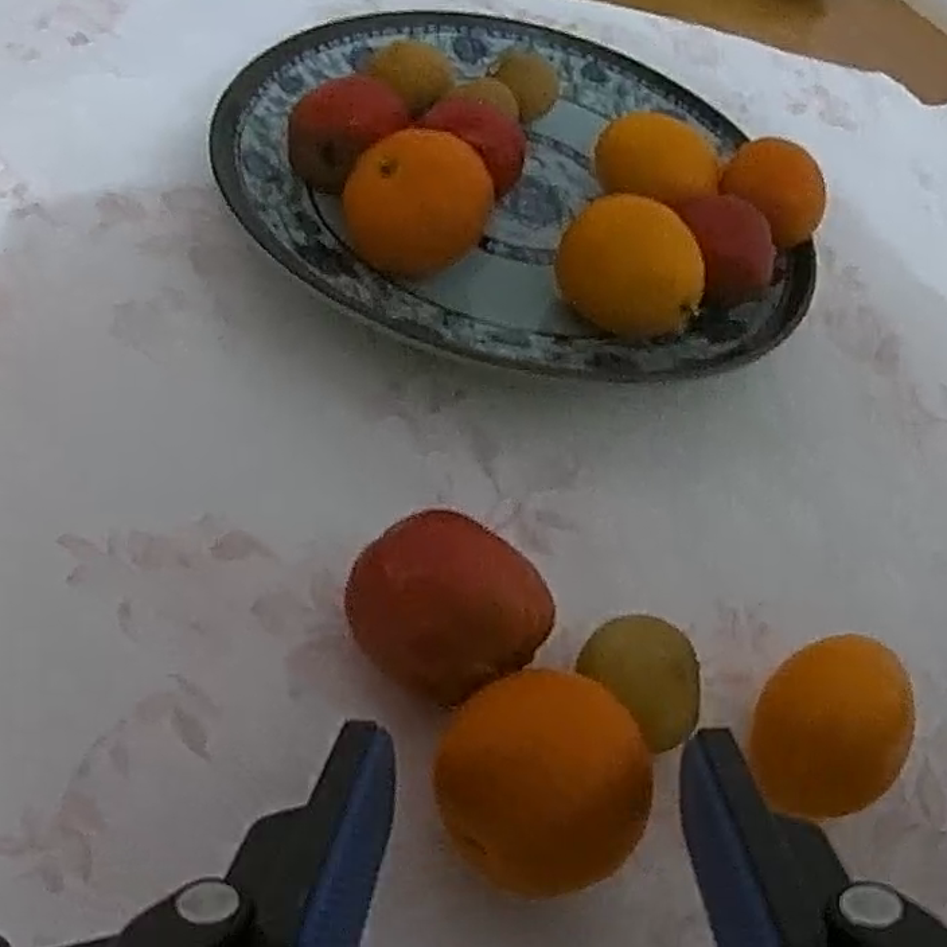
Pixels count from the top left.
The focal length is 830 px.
Euclidean distance the orange @ [538, 771] to the red fruit @ [345, 116] (cm): 15.9
required jaw opening for the orange @ [538, 771] (cm): 3.3
farthest of the red fruit @ [345, 116] and the orange @ [538, 771]: red fruit
the blue-patterned plate @ [486, 310] camera depth (cm): 19.4
